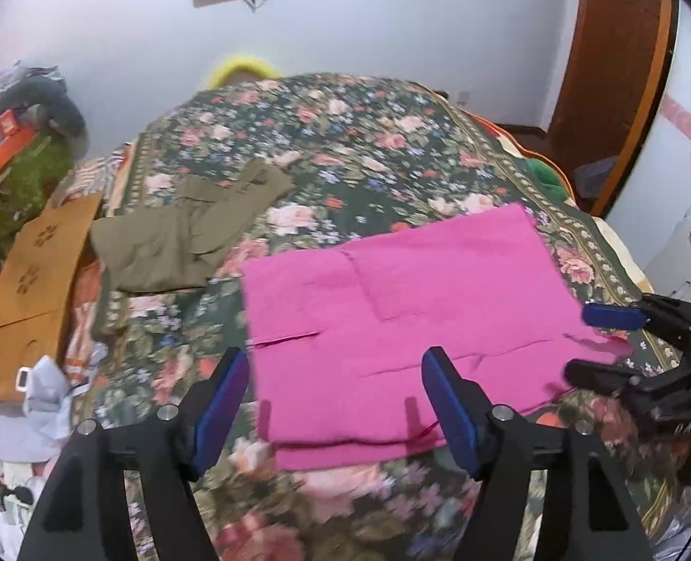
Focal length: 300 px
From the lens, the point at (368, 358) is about 19.5 cm away.
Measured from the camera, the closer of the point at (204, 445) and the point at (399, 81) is the point at (204, 445).
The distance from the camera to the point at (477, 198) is 40.0 cm.
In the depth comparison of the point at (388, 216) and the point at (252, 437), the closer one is the point at (252, 437).
